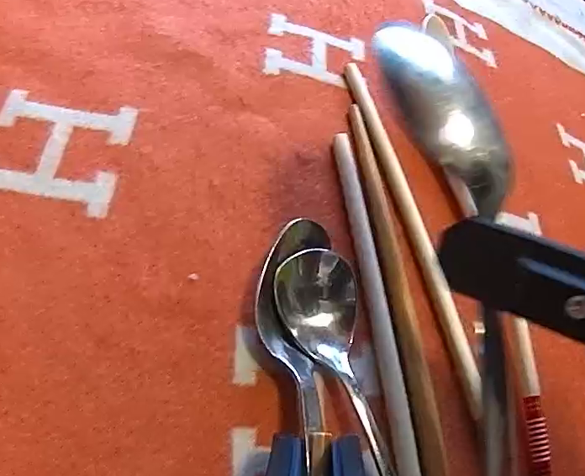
Between the spot at (150,323) and the spot at (363,259), what's closest to the camera?
=> the spot at (150,323)
How far away does the spot at (297,230) sit from the point where this was shot?
=> approximately 15.9cm
Give me the depth of the spot at (411,469).
=> approximately 13.0cm
closer one? the spot at (162,463) / the spot at (97,143)
=> the spot at (162,463)
What's the as-the-crow-flies distance from the spot at (150,323) to the spot at (219,122)?
=> approximately 7.7cm
Need depth of the spot at (219,122) from the camera.
=> approximately 17.6cm
